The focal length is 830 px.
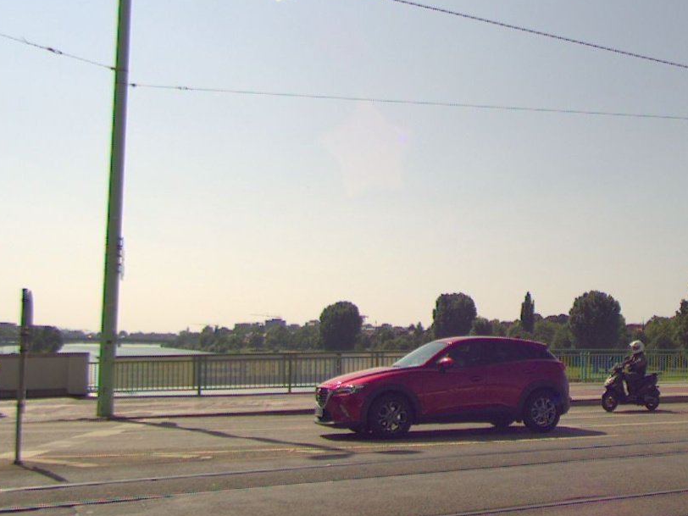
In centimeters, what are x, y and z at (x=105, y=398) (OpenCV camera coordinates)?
(-486, 287, 1866)

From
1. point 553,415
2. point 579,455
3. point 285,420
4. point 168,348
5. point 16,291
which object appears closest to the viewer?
point 579,455

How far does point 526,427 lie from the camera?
12398mm

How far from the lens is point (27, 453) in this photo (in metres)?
10.8

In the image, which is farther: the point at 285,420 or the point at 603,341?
the point at 603,341

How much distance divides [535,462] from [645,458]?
1301 mm

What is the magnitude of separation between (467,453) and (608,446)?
1.89 meters

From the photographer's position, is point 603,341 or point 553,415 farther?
point 603,341

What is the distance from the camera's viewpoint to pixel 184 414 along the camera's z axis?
56.0 feet

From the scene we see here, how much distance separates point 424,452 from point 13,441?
19.5 feet

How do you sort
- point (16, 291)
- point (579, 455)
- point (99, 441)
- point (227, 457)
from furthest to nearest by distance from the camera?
point (99, 441), point (16, 291), point (227, 457), point (579, 455)

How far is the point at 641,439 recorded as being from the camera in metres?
10.3

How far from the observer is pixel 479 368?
1289 centimetres

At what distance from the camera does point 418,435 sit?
1143 cm

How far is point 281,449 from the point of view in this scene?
1049 centimetres

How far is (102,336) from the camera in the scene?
1874cm

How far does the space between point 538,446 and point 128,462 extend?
4.62 m

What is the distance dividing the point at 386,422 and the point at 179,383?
39.7ft

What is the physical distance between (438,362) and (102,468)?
5.33 metres

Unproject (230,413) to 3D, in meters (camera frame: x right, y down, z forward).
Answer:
(-2.12, 2.93, 16.79)

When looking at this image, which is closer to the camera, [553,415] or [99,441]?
[99,441]

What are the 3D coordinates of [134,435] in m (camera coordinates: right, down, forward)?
(-2.98, 2.50, 12.86)

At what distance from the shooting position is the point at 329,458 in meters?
9.21
